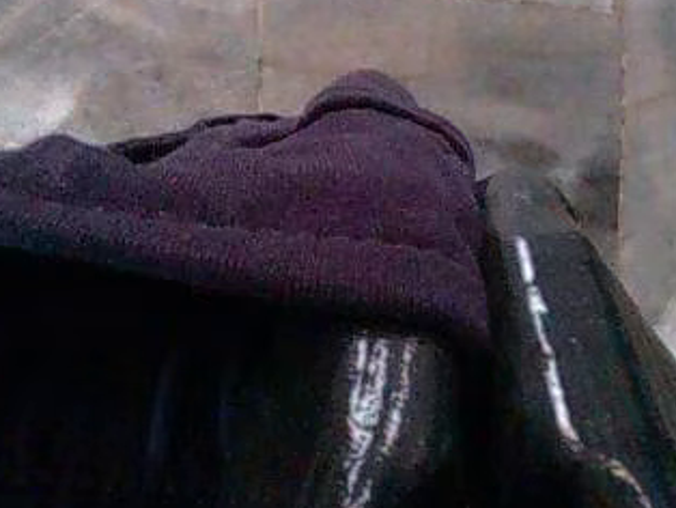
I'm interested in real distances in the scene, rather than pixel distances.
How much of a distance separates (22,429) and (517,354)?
0.065 metres

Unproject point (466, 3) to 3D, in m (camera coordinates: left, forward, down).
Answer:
(-0.104, 0.689, -0.204)

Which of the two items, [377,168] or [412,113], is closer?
[377,168]

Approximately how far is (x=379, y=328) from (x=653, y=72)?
69.4 cm

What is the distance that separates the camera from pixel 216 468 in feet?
0.311

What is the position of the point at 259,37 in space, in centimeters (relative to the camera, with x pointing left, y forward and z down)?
(6.4, 69.6, -17.7)

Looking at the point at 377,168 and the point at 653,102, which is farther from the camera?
the point at 653,102

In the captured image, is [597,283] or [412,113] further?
[412,113]

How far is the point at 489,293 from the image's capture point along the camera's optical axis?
6.9cm

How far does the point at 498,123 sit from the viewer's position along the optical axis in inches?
27.43

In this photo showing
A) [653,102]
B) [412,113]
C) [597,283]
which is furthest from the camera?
[653,102]

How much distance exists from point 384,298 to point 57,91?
699 mm

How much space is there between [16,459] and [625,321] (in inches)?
2.80

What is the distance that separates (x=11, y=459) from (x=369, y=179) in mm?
58

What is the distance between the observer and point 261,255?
68 mm

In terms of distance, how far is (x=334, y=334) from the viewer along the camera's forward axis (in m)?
0.063

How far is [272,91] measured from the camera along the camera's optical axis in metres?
0.700

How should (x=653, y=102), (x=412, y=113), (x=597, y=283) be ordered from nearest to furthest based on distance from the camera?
(x=597, y=283)
(x=412, y=113)
(x=653, y=102)

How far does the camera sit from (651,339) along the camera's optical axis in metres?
0.071

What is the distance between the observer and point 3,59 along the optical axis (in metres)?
0.708

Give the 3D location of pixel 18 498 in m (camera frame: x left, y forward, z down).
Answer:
(0.036, 0.102, 0.028)

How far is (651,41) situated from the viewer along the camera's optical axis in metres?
0.688

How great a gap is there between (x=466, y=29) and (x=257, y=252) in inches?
25.92
